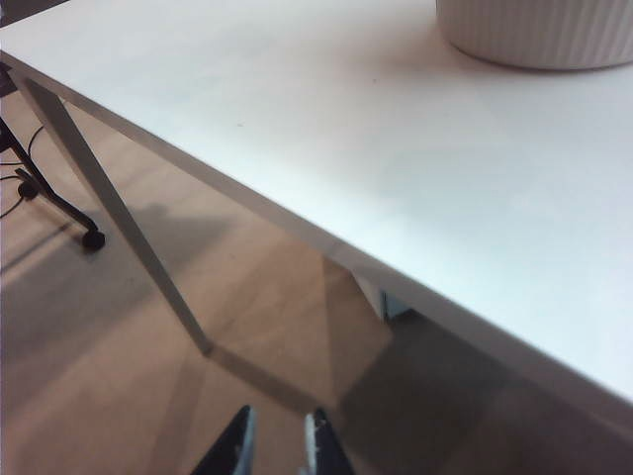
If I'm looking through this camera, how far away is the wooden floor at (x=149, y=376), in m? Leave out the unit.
1.080
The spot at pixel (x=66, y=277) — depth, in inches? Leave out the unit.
53.3
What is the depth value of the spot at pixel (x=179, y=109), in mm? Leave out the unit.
370
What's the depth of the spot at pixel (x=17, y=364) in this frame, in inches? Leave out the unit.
45.6
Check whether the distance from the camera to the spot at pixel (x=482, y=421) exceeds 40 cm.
yep
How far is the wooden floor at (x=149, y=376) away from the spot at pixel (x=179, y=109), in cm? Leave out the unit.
88.5
